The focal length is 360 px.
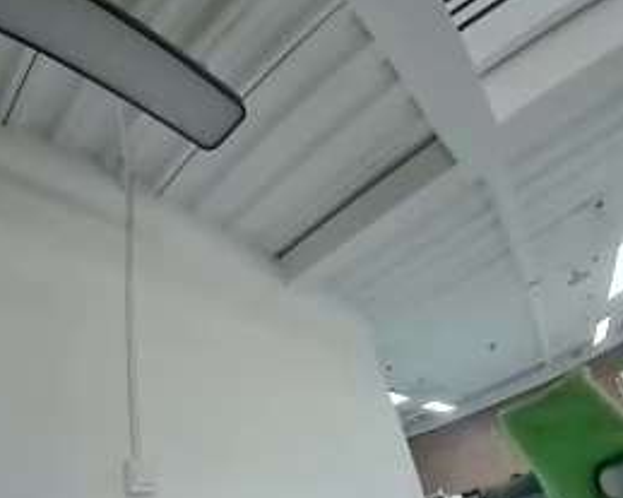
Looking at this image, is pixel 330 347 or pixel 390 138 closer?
pixel 390 138

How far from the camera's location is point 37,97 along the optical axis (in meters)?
1.15

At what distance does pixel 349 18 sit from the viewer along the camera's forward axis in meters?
1.34

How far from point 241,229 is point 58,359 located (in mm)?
1277

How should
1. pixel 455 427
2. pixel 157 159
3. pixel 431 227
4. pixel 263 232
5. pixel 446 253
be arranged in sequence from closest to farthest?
pixel 157 159 → pixel 263 232 → pixel 431 227 → pixel 446 253 → pixel 455 427

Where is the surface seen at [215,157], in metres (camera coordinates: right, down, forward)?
(-0.415, -0.415, 1.616)

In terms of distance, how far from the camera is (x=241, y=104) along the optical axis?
1.09m

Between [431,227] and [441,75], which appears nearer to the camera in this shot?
[441,75]

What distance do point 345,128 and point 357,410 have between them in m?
1.49

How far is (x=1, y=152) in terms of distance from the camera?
3.432 feet

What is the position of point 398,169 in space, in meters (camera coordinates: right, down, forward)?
(0.447, -0.419, 1.943)

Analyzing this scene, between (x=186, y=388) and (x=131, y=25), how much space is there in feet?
3.50

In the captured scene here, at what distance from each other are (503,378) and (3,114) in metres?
7.00

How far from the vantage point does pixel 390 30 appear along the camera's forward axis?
1251 mm

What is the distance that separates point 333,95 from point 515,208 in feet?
4.62

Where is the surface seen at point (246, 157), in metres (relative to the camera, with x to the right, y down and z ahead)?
(-0.285, -0.420, 1.670)

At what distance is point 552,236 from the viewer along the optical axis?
2.79 meters

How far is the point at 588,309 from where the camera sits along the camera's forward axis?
13.773 feet

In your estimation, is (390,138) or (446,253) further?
(446,253)

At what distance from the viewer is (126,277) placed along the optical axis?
118.1cm

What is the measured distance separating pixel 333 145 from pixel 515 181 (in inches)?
49.61

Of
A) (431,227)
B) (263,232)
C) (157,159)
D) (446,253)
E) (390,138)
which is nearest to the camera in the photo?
(157,159)

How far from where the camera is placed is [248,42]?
1310 millimetres
